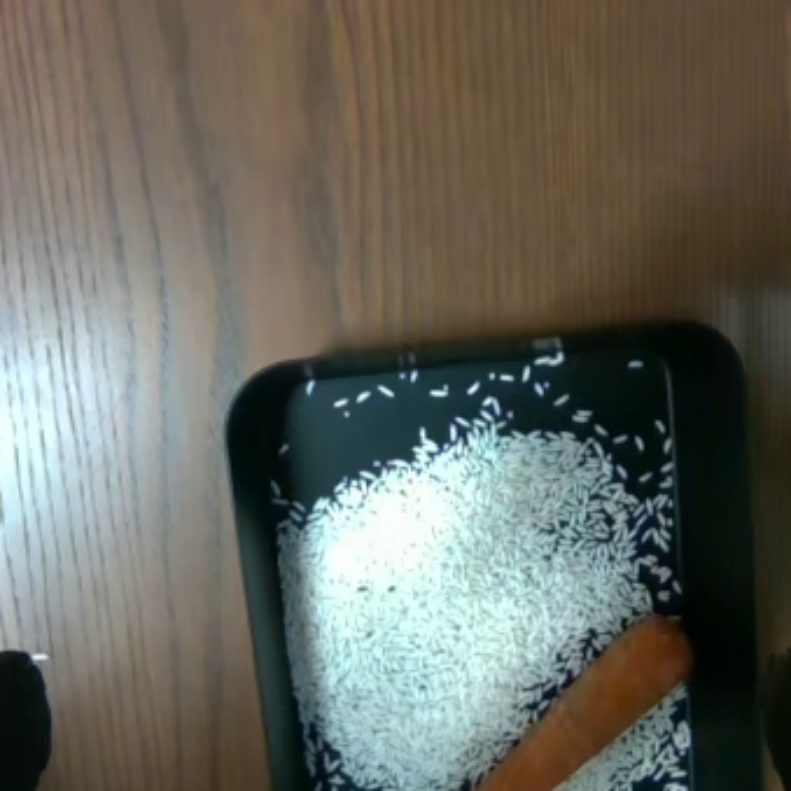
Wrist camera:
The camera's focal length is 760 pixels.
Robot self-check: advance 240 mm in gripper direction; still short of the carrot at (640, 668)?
No.
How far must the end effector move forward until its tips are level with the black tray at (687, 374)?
21.0 cm or so.
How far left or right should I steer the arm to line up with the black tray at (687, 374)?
For the black tray at (687, 374): 11.5 cm to the right.
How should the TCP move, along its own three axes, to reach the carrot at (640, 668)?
The fingertips will meet the carrot at (640, 668) after a gripper-frame move of 9.6 cm to the right, 14.8 cm down and 15.6 cm forward.
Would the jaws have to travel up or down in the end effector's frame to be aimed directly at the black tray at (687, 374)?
For pointing at the black tray at (687, 374), the required vertical shift in gripper coordinates is down.
